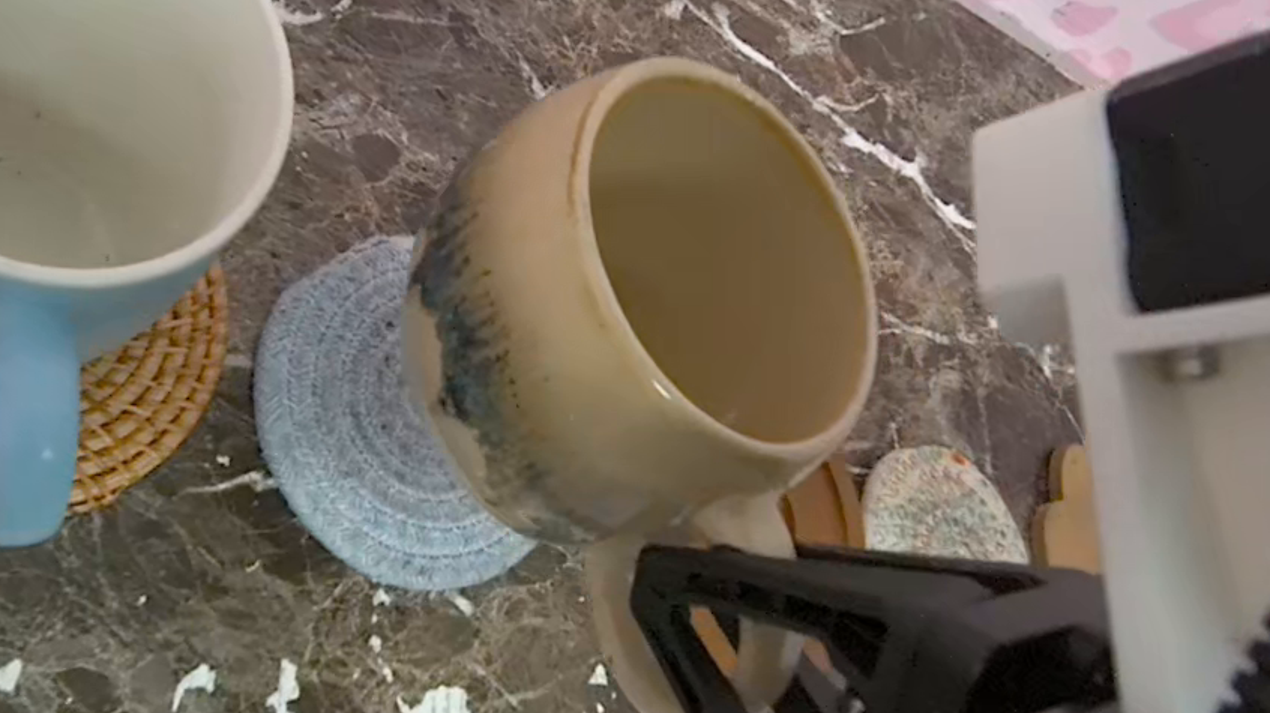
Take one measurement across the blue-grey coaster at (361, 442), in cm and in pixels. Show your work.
Real size ≈ 9.7 cm
Edges: (310, 272), (434, 591)
Apparent size = sqrt((434 - 310)^2 + (591 - 272)^2) = 342 px
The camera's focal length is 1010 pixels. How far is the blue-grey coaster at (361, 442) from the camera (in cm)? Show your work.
Depth = focal length * real size / apparent size = 1010 * 9.7 / 342 = 28.6 cm
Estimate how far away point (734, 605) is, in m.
0.19
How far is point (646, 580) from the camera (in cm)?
21.0
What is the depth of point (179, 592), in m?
0.27
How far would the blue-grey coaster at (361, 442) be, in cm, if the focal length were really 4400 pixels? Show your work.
Depth = focal length * real size / apparent size = 4400 * 9.7 / 342 = 124.8 cm
